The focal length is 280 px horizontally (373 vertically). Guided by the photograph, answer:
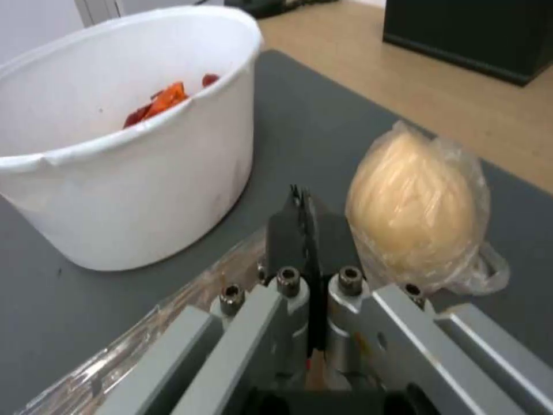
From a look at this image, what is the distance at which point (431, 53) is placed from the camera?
393 millimetres

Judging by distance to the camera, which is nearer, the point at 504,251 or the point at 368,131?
the point at 504,251

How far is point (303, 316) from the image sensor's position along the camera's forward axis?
91 mm

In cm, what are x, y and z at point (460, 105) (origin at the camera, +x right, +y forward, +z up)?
(20.0, 30.7, 8.3)

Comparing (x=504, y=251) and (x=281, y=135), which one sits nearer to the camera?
(x=504, y=251)

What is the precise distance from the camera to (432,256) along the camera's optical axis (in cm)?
15.4

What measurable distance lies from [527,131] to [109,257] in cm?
36.6

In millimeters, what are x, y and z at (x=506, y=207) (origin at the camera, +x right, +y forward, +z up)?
(171, 210, 0)

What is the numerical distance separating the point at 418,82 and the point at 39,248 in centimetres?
42.0

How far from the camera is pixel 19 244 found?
245 millimetres

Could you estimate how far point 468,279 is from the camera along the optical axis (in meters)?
0.163

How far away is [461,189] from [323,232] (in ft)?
0.312

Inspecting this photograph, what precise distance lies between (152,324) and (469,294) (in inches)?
7.83

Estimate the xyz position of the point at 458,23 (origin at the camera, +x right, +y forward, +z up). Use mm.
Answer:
(228, 353, 173)

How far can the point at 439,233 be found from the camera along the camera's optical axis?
15.2cm

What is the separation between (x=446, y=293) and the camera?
17.1cm

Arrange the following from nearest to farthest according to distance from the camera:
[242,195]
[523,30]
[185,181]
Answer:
[185,181]
[242,195]
[523,30]

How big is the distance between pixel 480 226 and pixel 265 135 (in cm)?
20.9

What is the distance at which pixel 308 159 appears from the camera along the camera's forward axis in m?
0.274

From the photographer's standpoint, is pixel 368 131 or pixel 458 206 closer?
pixel 458 206

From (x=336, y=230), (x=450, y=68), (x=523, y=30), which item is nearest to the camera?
(x=336, y=230)

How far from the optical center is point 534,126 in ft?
0.884

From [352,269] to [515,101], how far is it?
0.321 m
